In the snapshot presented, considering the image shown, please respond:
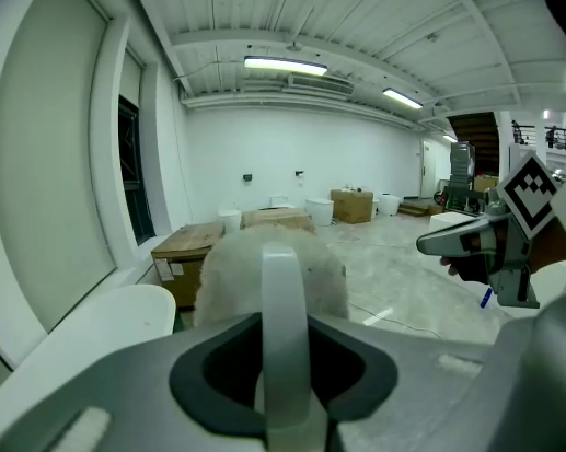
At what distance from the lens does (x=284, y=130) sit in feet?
10.068

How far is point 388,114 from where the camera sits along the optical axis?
10.443ft

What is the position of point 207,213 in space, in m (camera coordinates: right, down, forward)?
(-1.445, -0.239, 3.002)

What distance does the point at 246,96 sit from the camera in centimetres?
241.3

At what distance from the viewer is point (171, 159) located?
6.026 ft

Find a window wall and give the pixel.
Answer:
(44, 158)

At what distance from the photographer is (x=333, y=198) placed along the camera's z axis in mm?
3551

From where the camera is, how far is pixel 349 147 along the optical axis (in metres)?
3.530

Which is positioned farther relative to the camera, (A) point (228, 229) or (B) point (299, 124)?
(B) point (299, 124)

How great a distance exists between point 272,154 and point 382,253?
2.585 meters

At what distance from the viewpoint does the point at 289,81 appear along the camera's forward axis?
90.22 inches

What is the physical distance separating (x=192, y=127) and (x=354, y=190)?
334.9cm

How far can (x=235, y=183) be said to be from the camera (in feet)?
10.067

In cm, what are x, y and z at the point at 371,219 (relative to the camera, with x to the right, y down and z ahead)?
(197.8, -15.7, 348.0)

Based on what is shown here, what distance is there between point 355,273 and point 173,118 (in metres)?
3.058

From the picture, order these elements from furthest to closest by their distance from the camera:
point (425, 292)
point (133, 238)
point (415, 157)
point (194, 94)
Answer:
point (415, 157) → point (194, 94) → point (425, 292) → point (133, 238)

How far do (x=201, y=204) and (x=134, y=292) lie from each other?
261.7 centimetres

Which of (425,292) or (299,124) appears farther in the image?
(299,124)
